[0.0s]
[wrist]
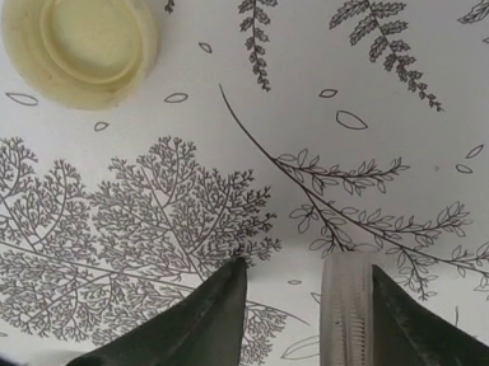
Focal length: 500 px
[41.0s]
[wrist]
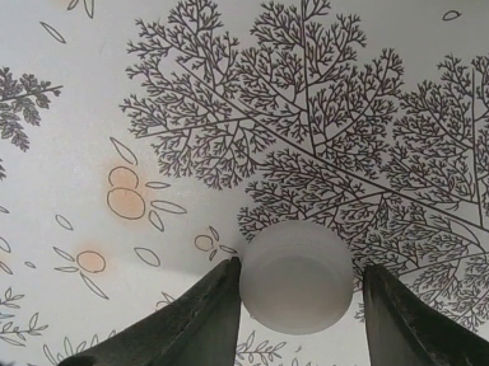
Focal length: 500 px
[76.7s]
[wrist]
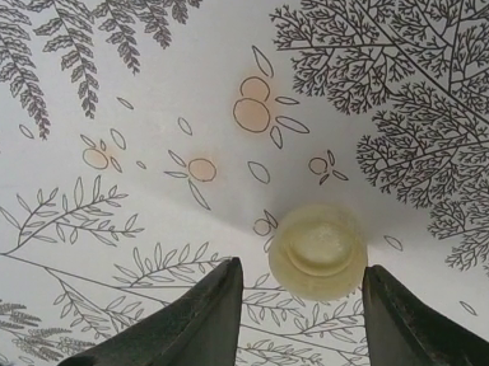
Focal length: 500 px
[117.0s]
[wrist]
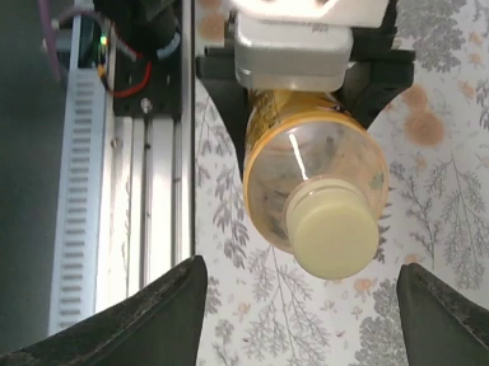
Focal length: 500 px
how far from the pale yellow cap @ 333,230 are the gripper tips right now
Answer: about 2.4cm
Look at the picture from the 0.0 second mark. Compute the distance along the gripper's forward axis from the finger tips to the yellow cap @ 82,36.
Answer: about 2.3cm
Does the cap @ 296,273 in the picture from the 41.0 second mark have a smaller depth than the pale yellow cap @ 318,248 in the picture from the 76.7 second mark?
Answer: yep
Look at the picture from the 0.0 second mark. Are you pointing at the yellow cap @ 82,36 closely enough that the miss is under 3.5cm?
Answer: nope
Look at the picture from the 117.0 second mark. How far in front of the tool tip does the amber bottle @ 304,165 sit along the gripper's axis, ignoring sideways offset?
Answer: about 5.5cm
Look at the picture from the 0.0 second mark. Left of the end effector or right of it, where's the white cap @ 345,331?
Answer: right
